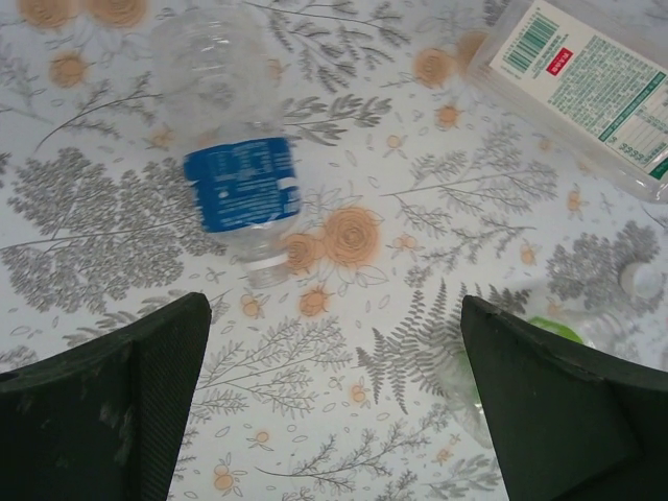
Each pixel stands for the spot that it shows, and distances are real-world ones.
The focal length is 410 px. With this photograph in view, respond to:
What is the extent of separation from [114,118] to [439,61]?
0.775 ft

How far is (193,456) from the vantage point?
0.294 metres

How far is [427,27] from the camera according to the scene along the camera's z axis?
305mm

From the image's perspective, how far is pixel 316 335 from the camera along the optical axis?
306mm

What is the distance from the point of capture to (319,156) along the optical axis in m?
0.296

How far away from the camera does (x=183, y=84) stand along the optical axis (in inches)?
10.70

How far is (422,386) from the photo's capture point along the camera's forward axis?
0.329m

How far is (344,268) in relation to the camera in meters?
0.307

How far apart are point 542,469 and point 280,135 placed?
25.1 cm

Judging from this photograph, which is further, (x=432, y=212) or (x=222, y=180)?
(x=432, y=212)

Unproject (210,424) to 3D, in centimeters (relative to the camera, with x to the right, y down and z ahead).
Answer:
(-8.7, 12.5, 29.5)

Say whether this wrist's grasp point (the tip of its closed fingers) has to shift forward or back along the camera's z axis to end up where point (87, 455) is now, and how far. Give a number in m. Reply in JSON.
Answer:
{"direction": "back", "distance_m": 0.070}

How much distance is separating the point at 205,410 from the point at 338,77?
259mm

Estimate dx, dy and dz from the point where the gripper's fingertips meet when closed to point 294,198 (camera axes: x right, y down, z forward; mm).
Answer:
(-22, -50, 96)

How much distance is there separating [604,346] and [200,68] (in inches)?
15.83

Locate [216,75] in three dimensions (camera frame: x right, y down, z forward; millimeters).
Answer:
(-77, -119, 276)

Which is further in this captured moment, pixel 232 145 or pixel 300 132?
pixel 300 132

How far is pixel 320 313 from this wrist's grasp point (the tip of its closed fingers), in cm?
15.9

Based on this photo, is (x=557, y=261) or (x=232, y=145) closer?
(x=232, y=145)

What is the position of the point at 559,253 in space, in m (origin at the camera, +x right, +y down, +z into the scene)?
(0.196, 0.001, 0.347)

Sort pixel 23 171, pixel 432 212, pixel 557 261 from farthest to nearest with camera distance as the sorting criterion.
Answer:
pixel 557 261, pixel 432 212, pixel 23 171

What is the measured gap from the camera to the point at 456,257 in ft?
1.069

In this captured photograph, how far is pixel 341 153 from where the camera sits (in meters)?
0.299

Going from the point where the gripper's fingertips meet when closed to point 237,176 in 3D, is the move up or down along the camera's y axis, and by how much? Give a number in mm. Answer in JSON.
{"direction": "up", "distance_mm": 60}

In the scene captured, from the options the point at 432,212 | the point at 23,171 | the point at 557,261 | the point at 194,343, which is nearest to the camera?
the point at 194,343

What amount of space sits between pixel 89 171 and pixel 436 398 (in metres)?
0.306

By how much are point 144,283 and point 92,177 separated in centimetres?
7.7
